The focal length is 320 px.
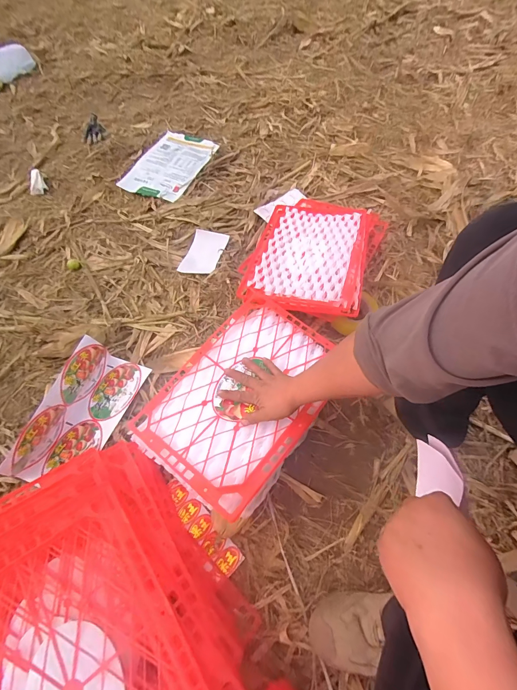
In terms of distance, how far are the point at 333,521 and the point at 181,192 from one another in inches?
45.65

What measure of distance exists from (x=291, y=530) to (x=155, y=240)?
3.147 ft

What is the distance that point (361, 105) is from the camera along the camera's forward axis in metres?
1.393

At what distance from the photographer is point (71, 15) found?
73.26 inches

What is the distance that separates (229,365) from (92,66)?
72.71 inches

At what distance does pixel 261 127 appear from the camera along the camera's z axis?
1.337 m

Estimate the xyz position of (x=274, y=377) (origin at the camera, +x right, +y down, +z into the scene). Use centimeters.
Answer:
(3.2, 6.6, 64.3)

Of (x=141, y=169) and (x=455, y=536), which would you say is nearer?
(x=455, y=536)

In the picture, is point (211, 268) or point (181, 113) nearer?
point (211, 268)

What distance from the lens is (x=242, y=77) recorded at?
153.4 centimetres

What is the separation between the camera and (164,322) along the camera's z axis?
91.8cm

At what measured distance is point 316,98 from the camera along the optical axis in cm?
142.7

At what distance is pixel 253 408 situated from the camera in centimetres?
64.1

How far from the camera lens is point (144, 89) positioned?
4.940 feet

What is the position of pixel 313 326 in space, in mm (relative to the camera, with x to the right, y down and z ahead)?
(150, -51, 879)

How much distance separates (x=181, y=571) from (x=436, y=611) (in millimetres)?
451

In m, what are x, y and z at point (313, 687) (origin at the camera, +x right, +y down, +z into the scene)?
(0.089, 0.557, 0.524)

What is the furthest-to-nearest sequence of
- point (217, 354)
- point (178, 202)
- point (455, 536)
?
point (178, 202)
point (217, 354)
point (455, 536)

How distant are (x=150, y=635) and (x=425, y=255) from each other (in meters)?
1.067

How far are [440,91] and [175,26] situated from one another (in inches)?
56.06

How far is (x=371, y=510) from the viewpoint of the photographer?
64.8 centimetres

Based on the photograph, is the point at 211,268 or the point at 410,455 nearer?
the point at 410,455

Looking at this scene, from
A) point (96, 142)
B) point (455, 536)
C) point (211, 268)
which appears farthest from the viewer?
point (96, 142)
